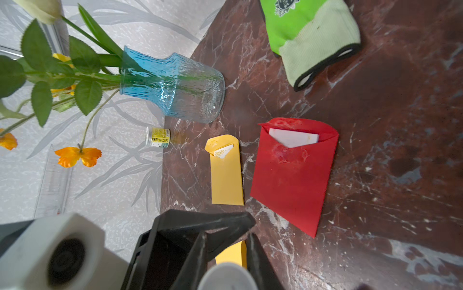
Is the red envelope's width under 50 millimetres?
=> no
